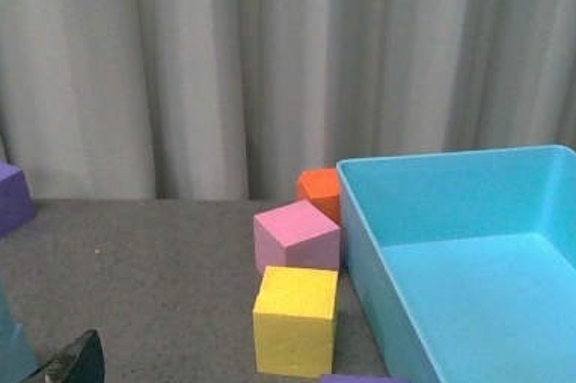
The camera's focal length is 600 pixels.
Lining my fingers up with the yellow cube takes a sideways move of 3 mm to the left.
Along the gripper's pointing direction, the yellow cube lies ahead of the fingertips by 274 mm.
